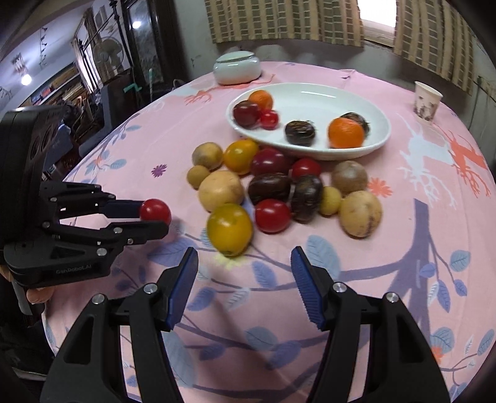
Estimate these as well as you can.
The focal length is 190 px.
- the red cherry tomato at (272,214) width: 1.2 inches
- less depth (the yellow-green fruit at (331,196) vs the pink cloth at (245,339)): the pink cloth
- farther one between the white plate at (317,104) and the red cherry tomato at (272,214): the white plate
